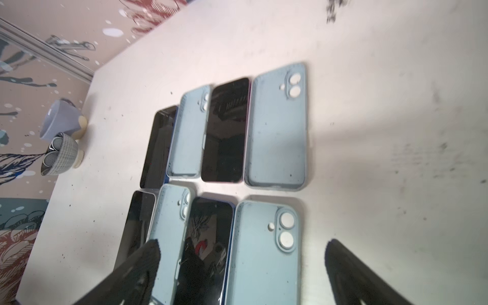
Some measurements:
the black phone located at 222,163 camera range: 9.4 in.
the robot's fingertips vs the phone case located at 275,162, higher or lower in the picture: Lower.
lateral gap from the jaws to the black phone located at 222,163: 1.0 in left.
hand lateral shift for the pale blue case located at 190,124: 3.5 in left.
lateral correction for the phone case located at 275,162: 1.6 in right.
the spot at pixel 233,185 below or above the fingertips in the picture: Above.
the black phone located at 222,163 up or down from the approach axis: Down.
